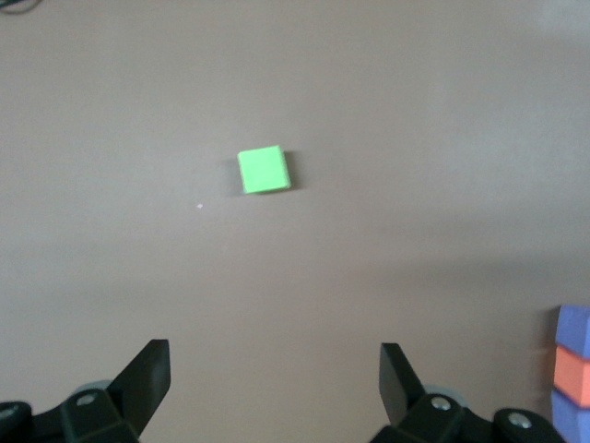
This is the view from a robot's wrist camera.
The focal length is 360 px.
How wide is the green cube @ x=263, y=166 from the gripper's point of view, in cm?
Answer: 6.3cm
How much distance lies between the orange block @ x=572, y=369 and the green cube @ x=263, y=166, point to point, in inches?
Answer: Estimated: 21.3in.
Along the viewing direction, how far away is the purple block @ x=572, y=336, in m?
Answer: Roughly 0.520m from the viewpoint.
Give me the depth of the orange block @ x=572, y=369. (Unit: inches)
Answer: 20.5in from the camera.
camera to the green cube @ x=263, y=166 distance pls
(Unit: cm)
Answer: I'd estimate 50.9cm.
